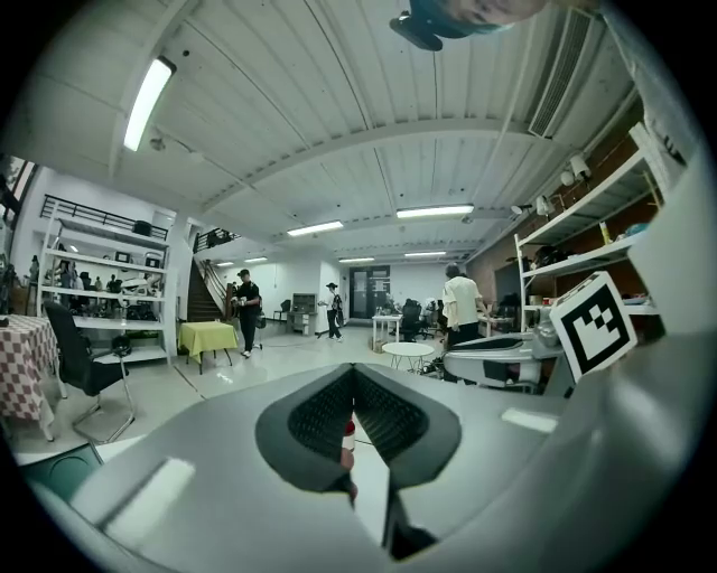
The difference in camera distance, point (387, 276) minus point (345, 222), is 1.58 m.
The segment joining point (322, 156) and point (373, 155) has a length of 0.66 m.
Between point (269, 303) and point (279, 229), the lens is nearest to point (279, 229).
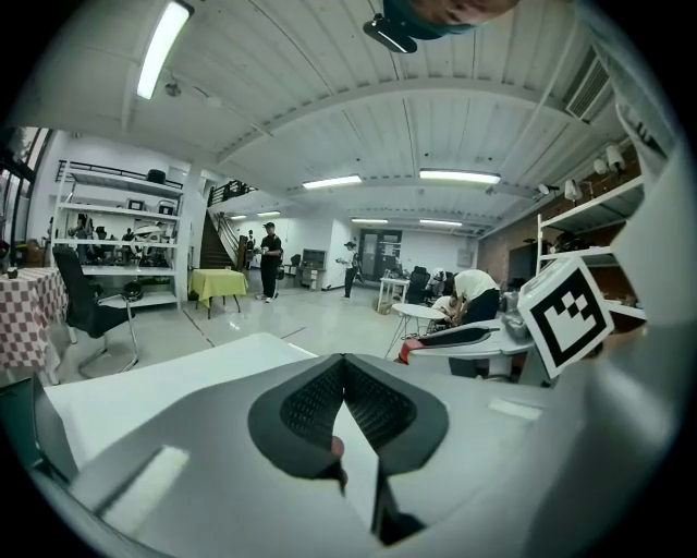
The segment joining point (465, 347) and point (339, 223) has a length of 5.37 m.
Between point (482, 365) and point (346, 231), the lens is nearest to point (482, 365).
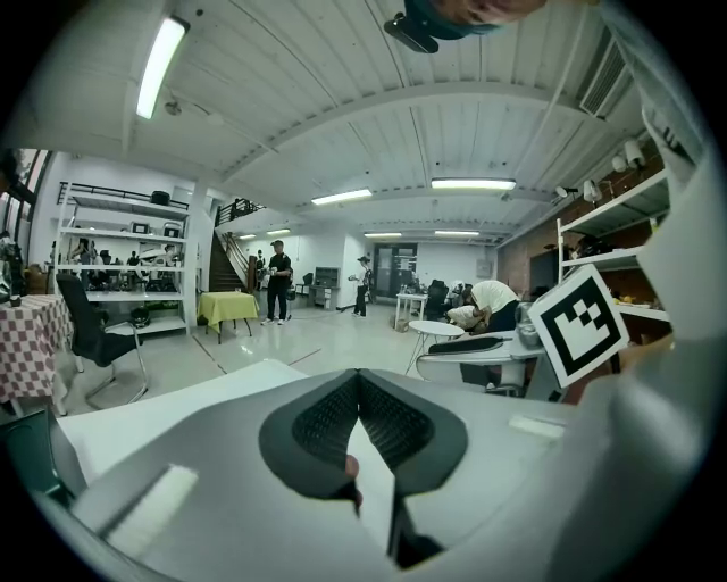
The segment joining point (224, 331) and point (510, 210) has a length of 6.38 m.
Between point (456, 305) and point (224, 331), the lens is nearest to point (224, 331).
